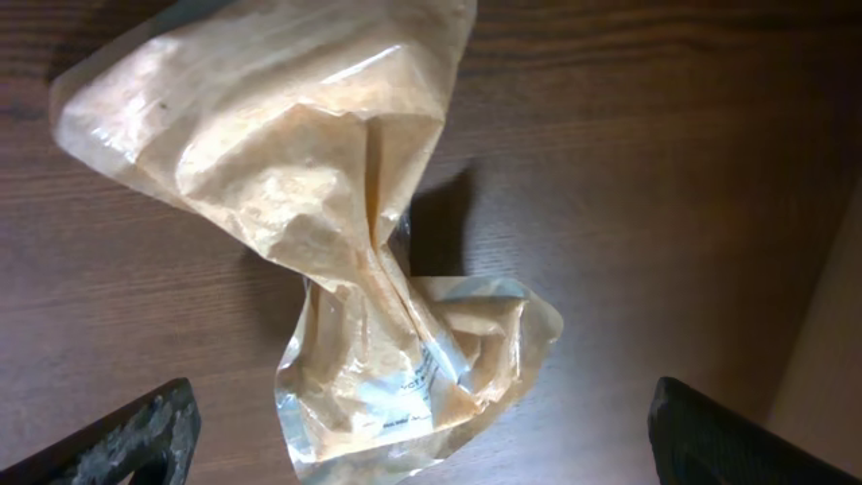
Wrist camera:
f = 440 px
what correction lines the end effector up with the crinkled beige bag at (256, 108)? horizontal and vertical
left 52 millimeters; up 53 millimeters
Along the approach vector, what's the offset from the TCP to the crinkled beige bag?
approximately 65 millimeters
